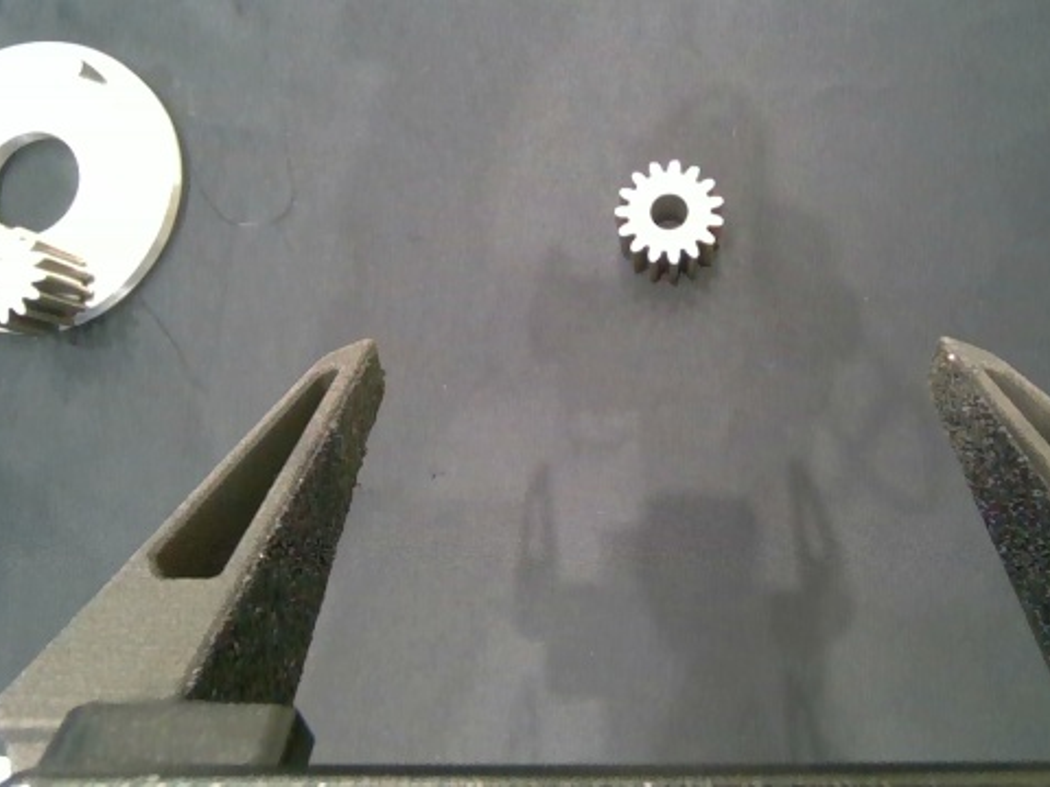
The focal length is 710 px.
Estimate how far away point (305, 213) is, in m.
0.315
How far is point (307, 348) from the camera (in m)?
0.307
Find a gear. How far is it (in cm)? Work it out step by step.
Position in the image: (670, 210)
Opposite edges: (644, 175), (695, 264)
Size in the image = √((695 − 644)² + (264 − 175)²) = 103 px
Physical size ≈ 4.1 cm
Distance = focal length × physical size / size in the image = 710 × 4.1 / 103 = 28.3 cm
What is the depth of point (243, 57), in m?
0.329
